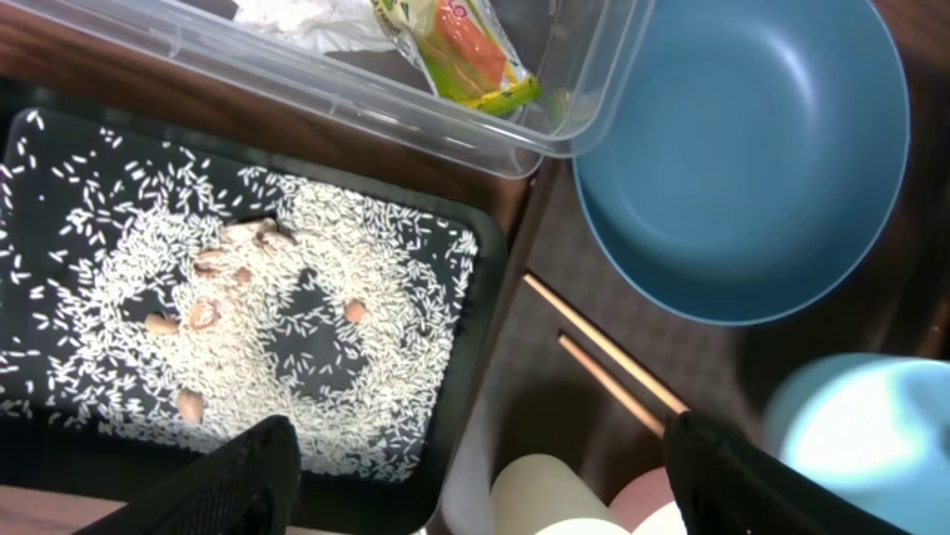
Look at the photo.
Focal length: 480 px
The side-to-side move that centers the gripper on the shallow black tray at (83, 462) is 21.1 centimetres left.
The lateral correction needed for the dark-blue bowl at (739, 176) is to the right.
Depth-wise, along the approach, the dark-blue bowl lies in front of the fingers by 23.5 centimetres.
The end-effector-frame vertical offset from the gripper line to the shallow black tray comes out to 13.4 centimetres down.
Looking through the camera, the shallow black tray is about 25.6 centimetres away.
